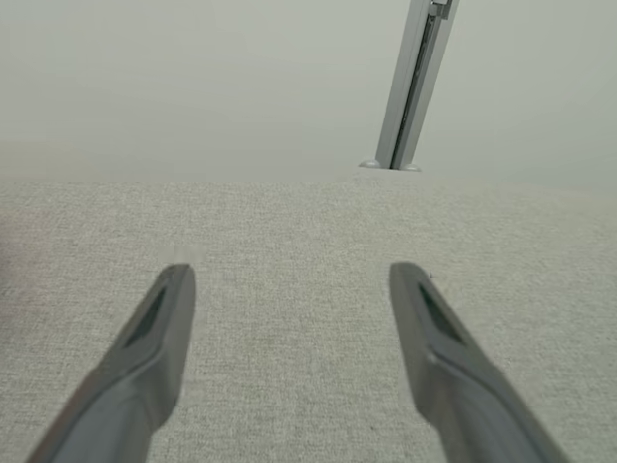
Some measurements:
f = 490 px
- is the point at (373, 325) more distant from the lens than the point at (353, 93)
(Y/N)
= N
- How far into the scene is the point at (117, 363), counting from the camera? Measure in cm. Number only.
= 7.7
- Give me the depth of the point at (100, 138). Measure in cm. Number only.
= 78.4
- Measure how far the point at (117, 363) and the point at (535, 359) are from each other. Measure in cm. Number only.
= 23.9
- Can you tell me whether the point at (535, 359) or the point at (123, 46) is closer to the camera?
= point at (535, 359)
